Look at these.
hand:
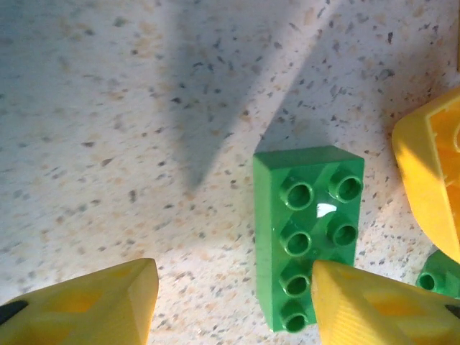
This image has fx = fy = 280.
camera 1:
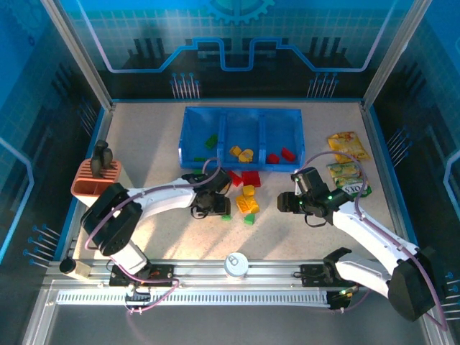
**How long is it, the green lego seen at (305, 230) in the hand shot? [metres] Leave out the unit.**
0.067

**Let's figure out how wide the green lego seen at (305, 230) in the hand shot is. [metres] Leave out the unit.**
0.035

